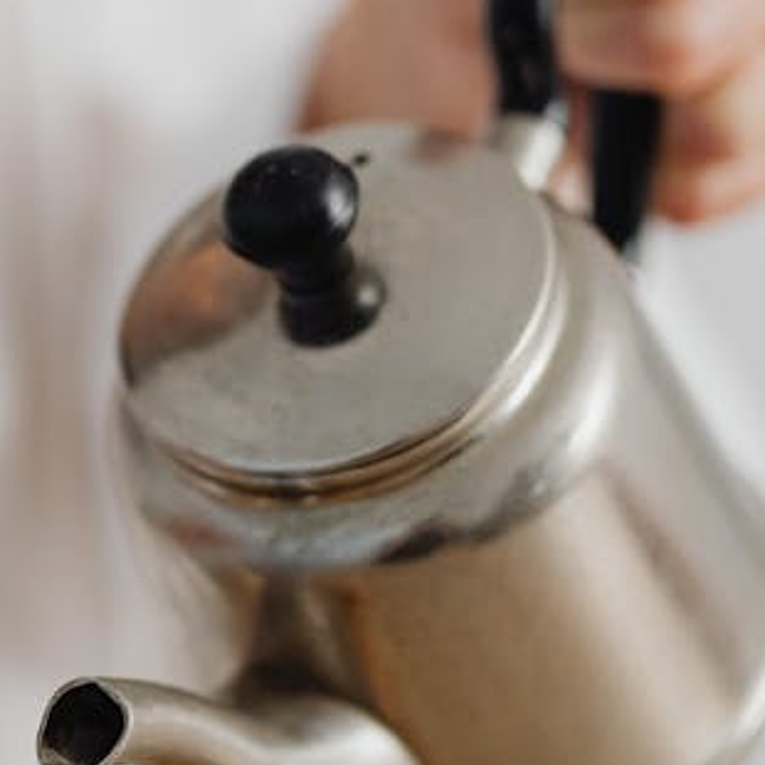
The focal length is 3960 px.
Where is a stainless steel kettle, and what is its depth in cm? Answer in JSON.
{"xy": [438, 494], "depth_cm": 63.5}
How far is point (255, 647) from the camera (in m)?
0.663
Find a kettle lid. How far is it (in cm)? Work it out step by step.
Pixel: (339, 307)
Endpoints: (127, 413), (549, 208)
Span in pixels = sqrt((549 - 127)^2 + (413 - 208)^2) = 469 px
Physical span ≈ 7.6 cm
Distance = focal length * physical span / span in pixels = 3960 * 7.6 / 469 = 64.2 cm
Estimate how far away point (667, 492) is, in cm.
67.6
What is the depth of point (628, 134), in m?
0.769
